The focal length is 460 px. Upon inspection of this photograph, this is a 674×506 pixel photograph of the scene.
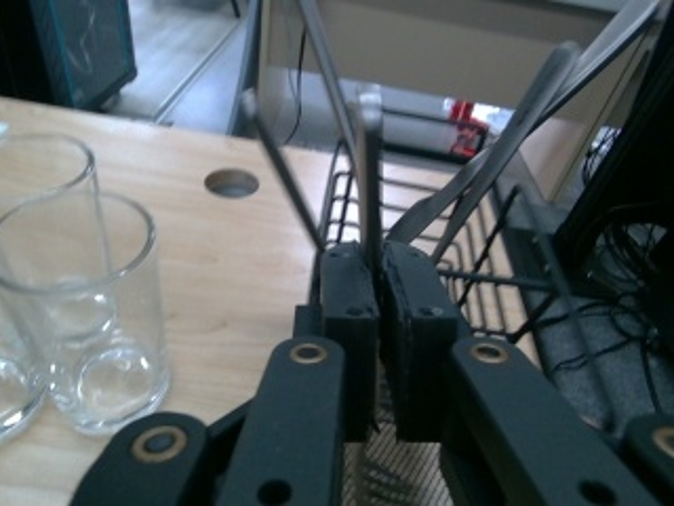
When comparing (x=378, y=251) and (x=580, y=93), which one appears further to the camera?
(x=580, y=93)

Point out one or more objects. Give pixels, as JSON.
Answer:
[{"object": "thin utensil", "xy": [369, 167]}]

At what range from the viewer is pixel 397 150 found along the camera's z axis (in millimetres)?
1935

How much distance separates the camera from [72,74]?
154.2 cm

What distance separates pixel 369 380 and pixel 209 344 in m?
0.223

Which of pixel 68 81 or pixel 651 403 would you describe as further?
pixel 68 81

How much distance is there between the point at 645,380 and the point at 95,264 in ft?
4.545

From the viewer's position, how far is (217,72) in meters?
2.281

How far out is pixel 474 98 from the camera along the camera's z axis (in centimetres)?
159.0

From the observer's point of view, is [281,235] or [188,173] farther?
[188,173]

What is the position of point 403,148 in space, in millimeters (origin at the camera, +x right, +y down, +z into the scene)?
(280, -440, 1935)

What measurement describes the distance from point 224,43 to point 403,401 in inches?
114.42

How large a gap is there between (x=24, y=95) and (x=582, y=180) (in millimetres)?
2019

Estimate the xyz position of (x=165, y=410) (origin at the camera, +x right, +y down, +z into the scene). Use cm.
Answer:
(-9.3, 8.5, 24.8)

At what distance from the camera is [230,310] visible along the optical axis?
307 millimetres

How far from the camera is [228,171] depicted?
434mm

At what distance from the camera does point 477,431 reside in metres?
0.062

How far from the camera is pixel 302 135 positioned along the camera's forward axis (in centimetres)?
186.8
